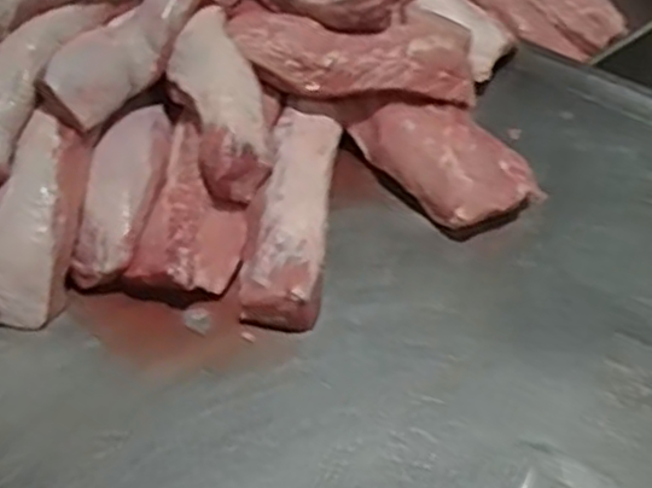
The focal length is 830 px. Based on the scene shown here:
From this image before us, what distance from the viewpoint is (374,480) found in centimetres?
79.8

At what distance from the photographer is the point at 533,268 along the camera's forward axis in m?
1.006

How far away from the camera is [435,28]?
1205mm

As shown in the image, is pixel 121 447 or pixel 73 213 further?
pixel 73 213

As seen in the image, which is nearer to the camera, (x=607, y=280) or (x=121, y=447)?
(x=121, y=447)

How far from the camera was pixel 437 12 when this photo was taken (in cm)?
124.3

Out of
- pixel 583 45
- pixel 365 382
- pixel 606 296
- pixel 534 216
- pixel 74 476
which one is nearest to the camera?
pixel 74 476

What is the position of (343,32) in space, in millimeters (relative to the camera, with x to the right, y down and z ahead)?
(25, -298, 1147)

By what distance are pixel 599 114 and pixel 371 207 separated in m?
0.381

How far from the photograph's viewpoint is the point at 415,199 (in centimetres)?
108.1

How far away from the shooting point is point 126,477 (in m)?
0.799

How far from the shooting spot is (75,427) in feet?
2.732

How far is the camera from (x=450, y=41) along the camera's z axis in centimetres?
115.5

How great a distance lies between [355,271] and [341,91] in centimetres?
27.4

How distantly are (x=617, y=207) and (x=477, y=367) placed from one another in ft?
1.038

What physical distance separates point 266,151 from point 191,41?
0.671 ft

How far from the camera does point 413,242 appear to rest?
3.420 ft

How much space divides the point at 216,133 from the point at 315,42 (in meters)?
0.236

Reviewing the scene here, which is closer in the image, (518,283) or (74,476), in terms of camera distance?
(74,476)

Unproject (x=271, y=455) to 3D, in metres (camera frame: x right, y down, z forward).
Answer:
(-0.054, 0.203, 0.812)

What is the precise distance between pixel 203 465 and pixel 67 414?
15.3 cm

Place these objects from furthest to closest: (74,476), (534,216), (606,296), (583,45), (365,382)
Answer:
(583,45) → (534,216) → (606,296) → (365,382) → (74,476)

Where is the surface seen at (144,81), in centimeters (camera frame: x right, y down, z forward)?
(-24.3, -21.7, 107.7)
